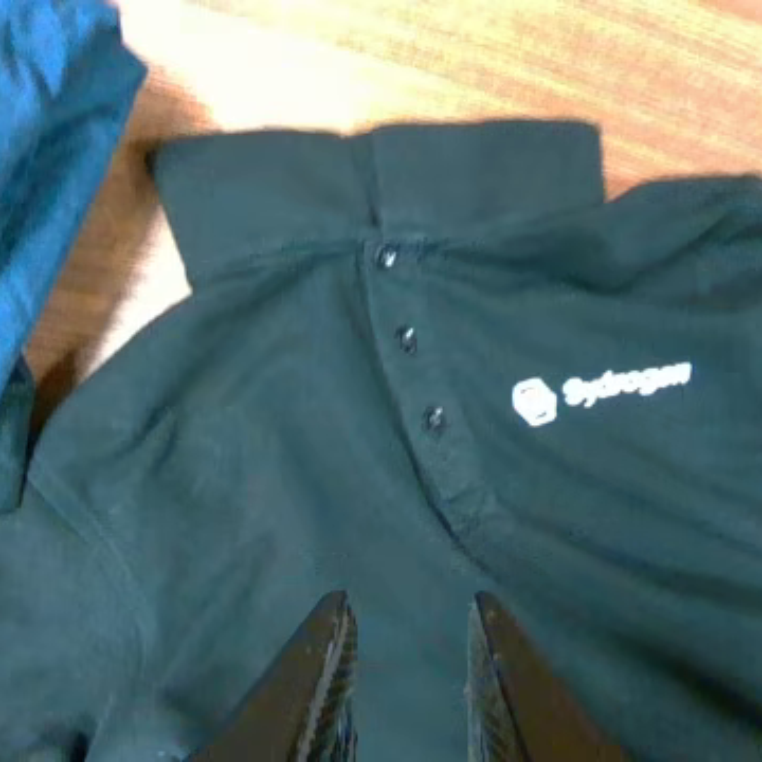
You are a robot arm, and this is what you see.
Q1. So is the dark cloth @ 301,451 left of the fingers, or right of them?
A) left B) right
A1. A)

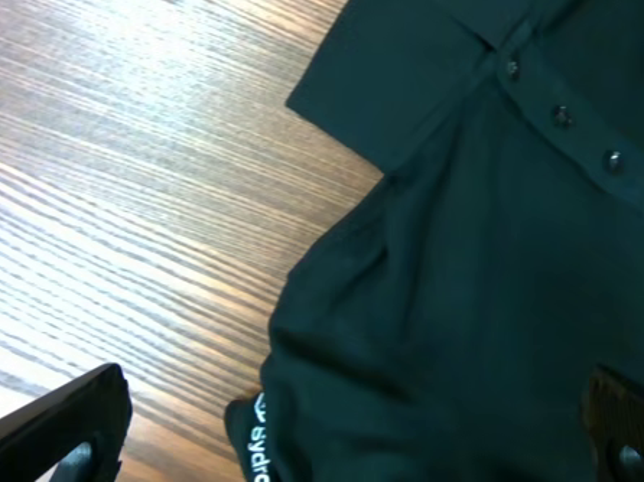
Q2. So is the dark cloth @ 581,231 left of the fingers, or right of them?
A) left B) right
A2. B)

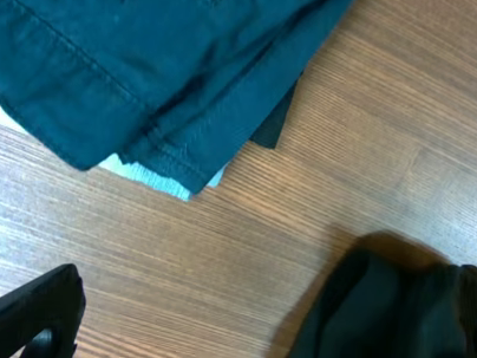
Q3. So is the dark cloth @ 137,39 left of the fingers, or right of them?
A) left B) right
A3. A)

